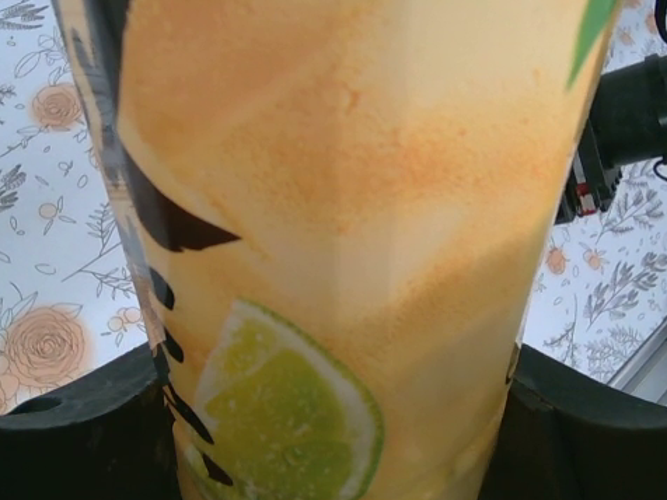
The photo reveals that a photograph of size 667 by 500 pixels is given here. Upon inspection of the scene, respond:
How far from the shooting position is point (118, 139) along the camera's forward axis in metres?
0.062

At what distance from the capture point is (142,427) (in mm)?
79

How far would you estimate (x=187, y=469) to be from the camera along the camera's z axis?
92 mm

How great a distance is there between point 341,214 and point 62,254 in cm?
30.1

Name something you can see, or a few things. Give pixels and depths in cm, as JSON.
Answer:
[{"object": "bottle", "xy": [356, 177], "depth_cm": 5.7}]

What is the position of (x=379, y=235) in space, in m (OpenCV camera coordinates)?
(0.005, -0.002, 0.061)

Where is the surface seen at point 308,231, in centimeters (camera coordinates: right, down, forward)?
(-0.3, -0.2, 6.1)

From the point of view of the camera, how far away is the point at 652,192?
478 mm

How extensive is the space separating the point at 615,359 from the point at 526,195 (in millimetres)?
429

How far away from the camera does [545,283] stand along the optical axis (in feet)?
1.389

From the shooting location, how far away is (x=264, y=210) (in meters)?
0.060

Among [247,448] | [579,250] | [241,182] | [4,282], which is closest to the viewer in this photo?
[241,182]

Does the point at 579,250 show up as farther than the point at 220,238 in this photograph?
Yes

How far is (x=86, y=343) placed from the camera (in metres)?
0.313

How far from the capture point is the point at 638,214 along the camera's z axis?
18.40 inches

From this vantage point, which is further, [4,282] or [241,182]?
[4,282]

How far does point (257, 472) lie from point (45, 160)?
0.980 ft

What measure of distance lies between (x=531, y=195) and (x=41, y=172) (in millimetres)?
322
